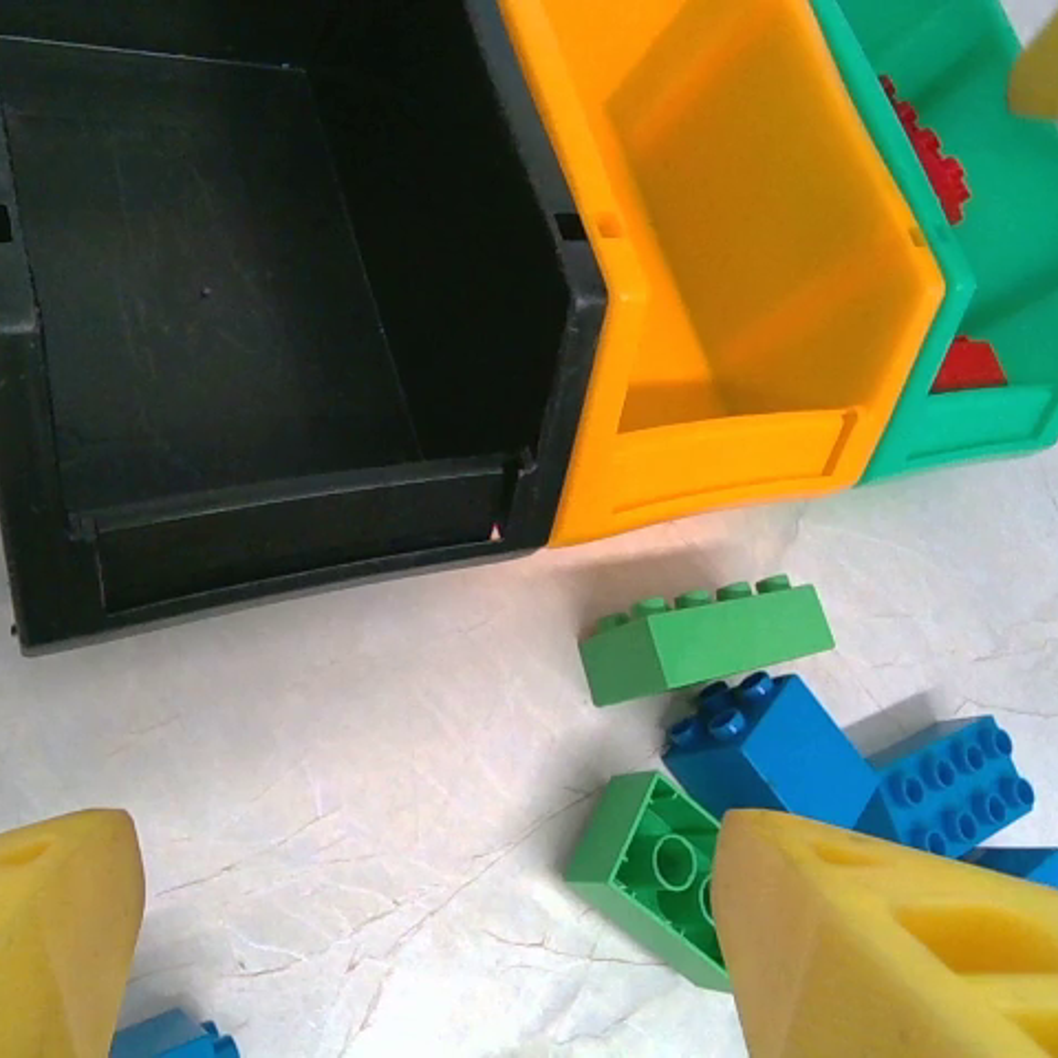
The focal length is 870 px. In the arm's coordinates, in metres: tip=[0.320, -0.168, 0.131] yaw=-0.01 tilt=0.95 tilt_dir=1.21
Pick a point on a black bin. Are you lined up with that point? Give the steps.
Black bin: at (239, 289)
Spot straight below the gripper: (204, 885)
Offset right in the picture ≈ -0.006 m (as if seen from straight overhead; perspective puts the point's pixel right of the landing spot)
Offset up in the picture ≈ 0.148 m
Picture right, in the arm's axes = (cos(yaw), sin(yaw)) = (cos(-0.01), sin(-0.01)) = (1.000, -0.010)
Picture up, in the arm's axes = (-sin(yaw), cos(yaw)) = (0.010, 1.000)
Move = offset right × picture right + offset up × picture up = -0.006 × (1.000, -0.010) + 0.148 × (0.010, 1.000) = (-0.005, 0.148) m
Goal = tip + move = (0.320, -0.168) + (-0.005, 0.148) = (0.315, -0.020) m
Length of the move = √((-0.005)² + 0.148²) = 0.148 m
Lined up (within 0.02 m)? 0.148 ≥ 0.02, so no
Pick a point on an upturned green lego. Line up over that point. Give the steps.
Upturned green lego: at (655, 847)
Spot straight below the gripper: (204, 885)
Offset right in the picture ≈ 0.103 m
Offset up in the picture ≈ 0.008 m
Picture right, in the arm's axes = (cos(yaw), sin(yaw)) = (cos(-0.01), sin(-0.01)) = (1.000, -0.010)
Picture up, in the arm's axes = (-sin(yaw), cos(yaw)) = (0.010, 1.000)
Move = offset right × picture right + offset up × picture up = 0.103 × (1.000, -0.010) + 0.008 × (0.010, 1.000) = (0.103, 0.007) m
Goal = tip + move = (0.320, -0.168) + (0.103, 0.007) = (0.423, -0.161) m
Length of the move = √(0.103² + 0.007²) = 0.103 m
Lined up already (within 0.02 m)? 0.103 ≥ 0.02, so no
